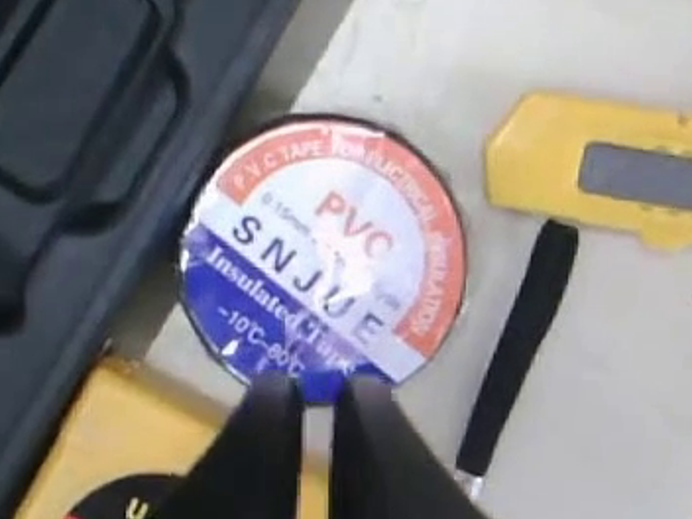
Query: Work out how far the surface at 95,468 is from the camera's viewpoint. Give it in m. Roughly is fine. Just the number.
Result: 0.17
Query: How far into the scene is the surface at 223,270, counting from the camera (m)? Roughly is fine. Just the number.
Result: 0.17
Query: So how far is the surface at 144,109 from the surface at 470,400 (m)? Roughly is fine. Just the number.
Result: 0.08
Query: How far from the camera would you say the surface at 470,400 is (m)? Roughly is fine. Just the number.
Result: 0.19
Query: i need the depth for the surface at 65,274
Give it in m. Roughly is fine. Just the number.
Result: 0.16
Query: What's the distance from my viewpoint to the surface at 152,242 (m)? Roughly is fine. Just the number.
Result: 0.16
